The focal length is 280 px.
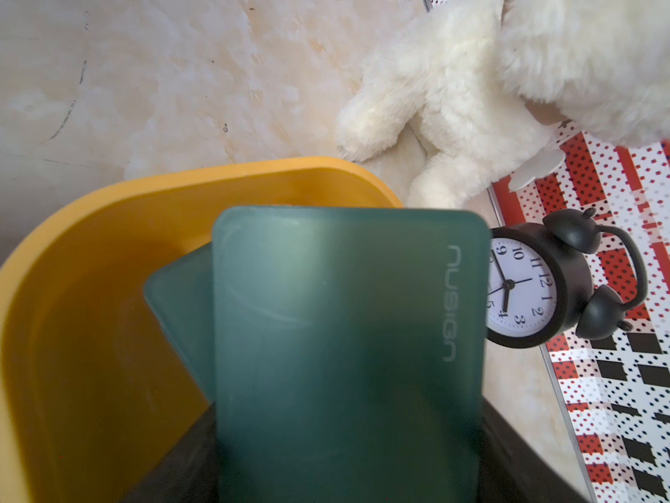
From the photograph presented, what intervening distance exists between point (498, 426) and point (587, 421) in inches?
15.37

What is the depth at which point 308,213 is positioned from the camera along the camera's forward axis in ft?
0.219

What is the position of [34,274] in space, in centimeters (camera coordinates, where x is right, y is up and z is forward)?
(-8.9, -0.6, 8.6)

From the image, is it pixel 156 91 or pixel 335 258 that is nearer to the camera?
pixel 335 258

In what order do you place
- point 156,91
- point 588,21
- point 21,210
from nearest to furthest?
point 588,21
point 21,210
point 156,91

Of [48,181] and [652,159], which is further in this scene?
[652,159]

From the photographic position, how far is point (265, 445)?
0.224ft

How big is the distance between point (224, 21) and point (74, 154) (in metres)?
0.132

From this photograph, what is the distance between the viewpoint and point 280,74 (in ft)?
0.709

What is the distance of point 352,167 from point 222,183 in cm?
6.5

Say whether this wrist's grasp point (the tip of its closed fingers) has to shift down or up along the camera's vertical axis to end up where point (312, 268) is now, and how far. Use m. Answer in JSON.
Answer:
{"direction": "up", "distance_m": 0.046}

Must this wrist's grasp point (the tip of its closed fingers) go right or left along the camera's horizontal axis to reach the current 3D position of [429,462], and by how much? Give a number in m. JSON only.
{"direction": "right", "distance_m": 0.019}

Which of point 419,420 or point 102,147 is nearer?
point 419,420

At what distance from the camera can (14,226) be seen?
0.444 feet

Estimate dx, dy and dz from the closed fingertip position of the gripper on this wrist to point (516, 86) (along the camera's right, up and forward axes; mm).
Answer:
(77, 118, 26)

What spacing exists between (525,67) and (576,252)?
0.468 ft

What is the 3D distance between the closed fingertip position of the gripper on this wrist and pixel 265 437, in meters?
0.035

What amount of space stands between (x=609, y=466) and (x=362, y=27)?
0.519 metres

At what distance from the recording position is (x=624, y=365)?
28.7 centimetres

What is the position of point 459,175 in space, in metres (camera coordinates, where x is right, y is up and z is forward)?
(0.091, 0.051, 0.202)

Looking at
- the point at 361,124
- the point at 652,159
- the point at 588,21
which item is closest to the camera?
the point at 588,21

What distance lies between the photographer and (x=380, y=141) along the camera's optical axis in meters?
0.217

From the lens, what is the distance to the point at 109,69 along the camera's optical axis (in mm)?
164

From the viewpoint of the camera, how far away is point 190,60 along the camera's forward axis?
7.36 inches

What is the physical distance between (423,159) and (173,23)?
0.214m

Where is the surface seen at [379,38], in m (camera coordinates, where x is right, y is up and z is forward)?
(0.044, 0.197, 0.276)

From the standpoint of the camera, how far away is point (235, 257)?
0.220 feet
